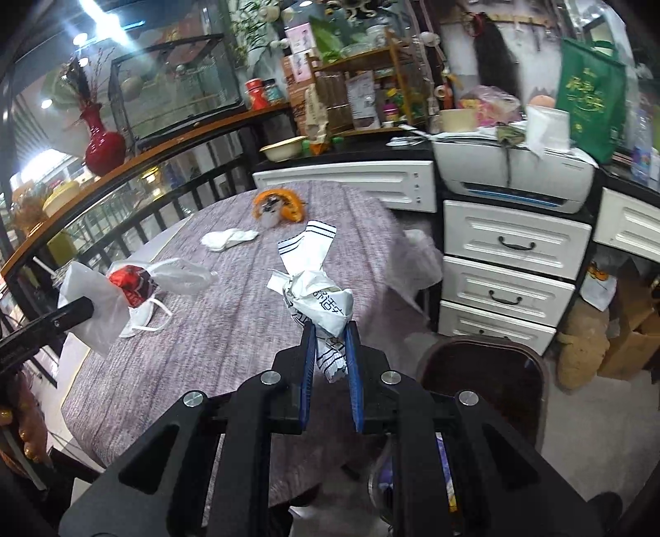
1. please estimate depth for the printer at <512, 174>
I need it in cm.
around 42.6 centimetres
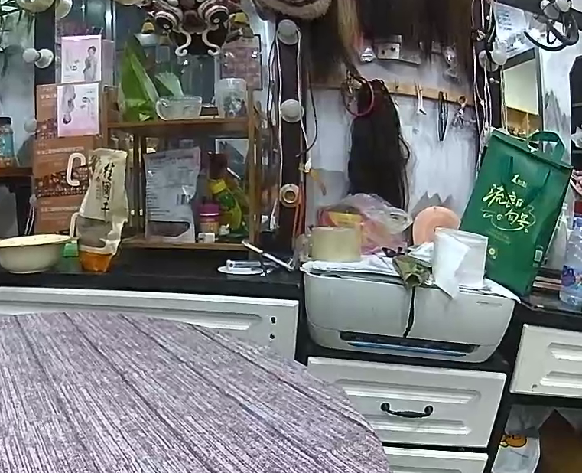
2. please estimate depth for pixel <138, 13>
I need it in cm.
around 117.2 centimetres
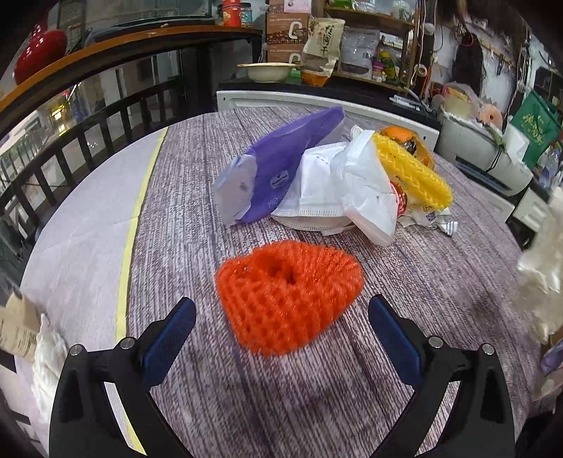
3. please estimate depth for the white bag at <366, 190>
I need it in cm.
around 13.2 centimetres
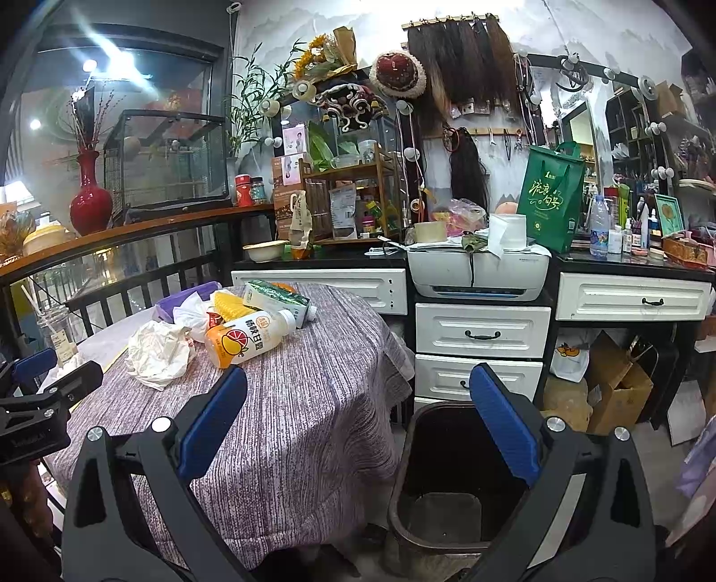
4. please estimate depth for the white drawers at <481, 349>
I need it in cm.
around 79.1 centimetres
